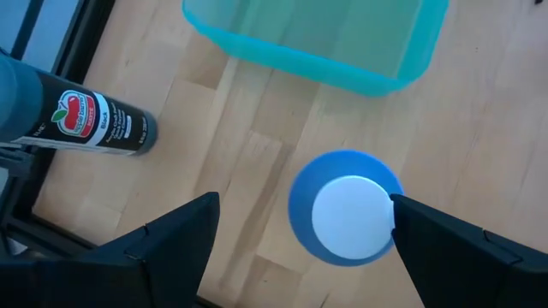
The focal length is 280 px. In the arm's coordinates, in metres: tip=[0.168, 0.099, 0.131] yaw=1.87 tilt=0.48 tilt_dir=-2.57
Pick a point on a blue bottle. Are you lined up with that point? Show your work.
Blue bottle: at (346, 208)
Spot straight below the gripper: (302, 205)
Gap right in the picture ≈ 0.016 m
Gap up in the picture ≈ 0.000 m
Picture right, in the arm's axes = (cos(yaw), sin(yaw)) = (cos(1.87), sin(1.87)) = (-0.295, 0.956)
Picture up, in the arm's axes = (-sin(yaw), cos(yaw)) = (-0.956, -0.295)
Move = gap right × picture right + gap up × picture up = 0.016 × (-0.295, 0.956) + 0.000 × (-0.956, -0.295) = (-0.005, 0.015) m
New position = tip + move = (0.168, 0.099) + (-0.005, 0.015) = (0.163, 0.114) m
Length of the move = √((-0.005)² + 0.015²) = 0.016 m
Lined up (within 0.02 m)? 0.016 < 0.02, so yes
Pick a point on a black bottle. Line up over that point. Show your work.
Black bottle: at (90, 124)
Spot straight below the gripper: (302, 205)
Gap right in the picture ≈ -0.152 m
Gap up in the picture ≈ 0.052 m
Picture right, in the arm's axes = (cos(yaw), sin(yaw)) = (cos(1.87), sin(1.87)) = (-0.295, 0.956)
Picture up, in the arm's axes = (-sin(yaw), cos(yaw)) = (-0.956, -0.295)
Move = gap right × picture right + gap up × picture up = -0.152 × (-0.295, 0.956) + 0.052 × (-0.956, -0.295) = (-0.005, -0.161) m
New position = tip + move = (0.168, 0.099) + (-0.005, -0.161) = (0.163, -0.062) m
Length of the move = √((-0.005)² + (-0.161)²) = 0.161 m
Lined up before moving (within 0.02 m)? 0.161 ≥ 0.02, so no
